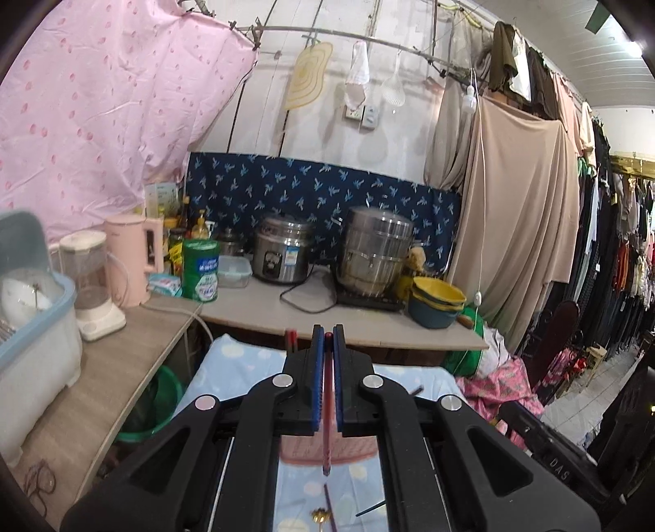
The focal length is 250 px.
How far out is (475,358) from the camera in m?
0.924

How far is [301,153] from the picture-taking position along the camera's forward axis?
1213 mm

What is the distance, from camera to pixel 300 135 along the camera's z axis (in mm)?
1183

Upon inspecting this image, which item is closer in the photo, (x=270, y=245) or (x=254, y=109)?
(x=270, y=245)

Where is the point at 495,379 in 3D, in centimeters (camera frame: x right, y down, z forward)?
(73.8, 50.2, 84.3)

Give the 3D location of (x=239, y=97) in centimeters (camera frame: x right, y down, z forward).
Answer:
(-47.9, -90.5, 107.6)

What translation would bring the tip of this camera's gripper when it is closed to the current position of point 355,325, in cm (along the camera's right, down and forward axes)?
(9.4, 16.9, 69.9)

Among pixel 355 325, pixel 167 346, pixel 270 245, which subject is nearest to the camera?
pixel 167 346

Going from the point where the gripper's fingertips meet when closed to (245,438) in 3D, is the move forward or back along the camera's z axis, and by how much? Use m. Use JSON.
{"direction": "back", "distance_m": 0.082}

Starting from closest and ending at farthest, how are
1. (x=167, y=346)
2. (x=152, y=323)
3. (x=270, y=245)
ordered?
(x=167, y=346)
(x=152, y=323)
(x=270, y=245)

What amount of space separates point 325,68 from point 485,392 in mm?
1566

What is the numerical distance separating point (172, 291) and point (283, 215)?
1.902 ft

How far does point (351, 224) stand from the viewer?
3.084 feet

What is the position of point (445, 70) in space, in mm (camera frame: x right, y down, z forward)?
(649, -1080, 964)

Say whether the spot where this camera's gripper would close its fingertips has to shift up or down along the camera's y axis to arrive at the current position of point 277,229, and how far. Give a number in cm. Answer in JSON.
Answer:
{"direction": "up", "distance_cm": 17.3}

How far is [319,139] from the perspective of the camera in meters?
1.198

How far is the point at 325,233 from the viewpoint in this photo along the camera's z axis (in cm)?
125.2

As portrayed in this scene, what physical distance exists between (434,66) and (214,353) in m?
1.652

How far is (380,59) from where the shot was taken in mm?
1055

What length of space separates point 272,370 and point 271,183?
2.902ft

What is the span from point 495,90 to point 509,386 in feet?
4.926

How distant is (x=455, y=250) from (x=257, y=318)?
3.343 ft

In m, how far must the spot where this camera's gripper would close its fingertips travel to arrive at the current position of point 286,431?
0.071

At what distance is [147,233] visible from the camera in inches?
21.89

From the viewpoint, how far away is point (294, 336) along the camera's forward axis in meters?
0.335

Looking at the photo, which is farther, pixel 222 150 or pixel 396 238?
pixel 222 150

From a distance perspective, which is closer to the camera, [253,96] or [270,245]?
[270,245]
